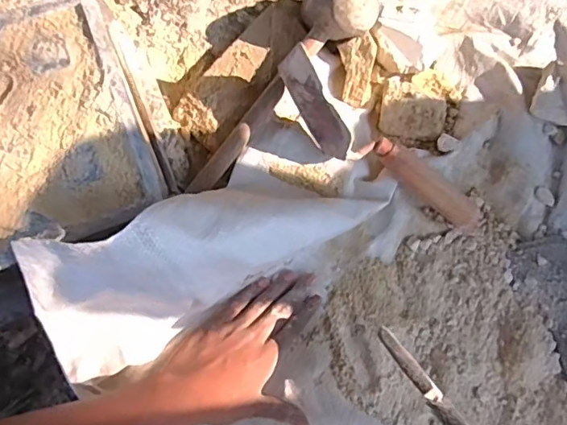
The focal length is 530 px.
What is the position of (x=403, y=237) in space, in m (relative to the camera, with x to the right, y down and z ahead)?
(0.132, 0.028, 0.581)

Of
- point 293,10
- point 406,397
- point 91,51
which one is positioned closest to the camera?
point 91,51

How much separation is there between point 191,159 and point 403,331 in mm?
301

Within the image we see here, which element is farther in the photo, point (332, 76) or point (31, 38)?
point (332, 76)

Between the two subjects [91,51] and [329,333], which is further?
[329,333]

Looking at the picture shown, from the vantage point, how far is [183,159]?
595mm

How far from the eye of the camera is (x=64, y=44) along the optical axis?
49.1 cm

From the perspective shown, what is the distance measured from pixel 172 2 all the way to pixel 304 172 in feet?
0.894

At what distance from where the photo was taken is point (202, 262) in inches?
17.26

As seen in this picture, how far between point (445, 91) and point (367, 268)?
226 millimetres

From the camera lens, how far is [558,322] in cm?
55.3

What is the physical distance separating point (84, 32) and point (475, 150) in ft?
1.398

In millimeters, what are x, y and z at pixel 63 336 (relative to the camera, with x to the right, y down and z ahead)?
(-199, 113, 477)

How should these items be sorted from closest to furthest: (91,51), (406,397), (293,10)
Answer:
(91,51) < (406,397) < (293,10)

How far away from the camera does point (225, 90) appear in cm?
59.2

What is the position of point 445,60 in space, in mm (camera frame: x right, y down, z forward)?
(193, -181, 628)

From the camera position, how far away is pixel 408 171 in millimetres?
547

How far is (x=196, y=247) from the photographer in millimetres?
428

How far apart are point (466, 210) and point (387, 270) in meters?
0.105

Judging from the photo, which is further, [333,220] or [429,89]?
[429,89]

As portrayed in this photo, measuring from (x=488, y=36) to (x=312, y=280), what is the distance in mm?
357

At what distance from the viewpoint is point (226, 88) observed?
1.946 ft

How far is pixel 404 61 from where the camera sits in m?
0.600
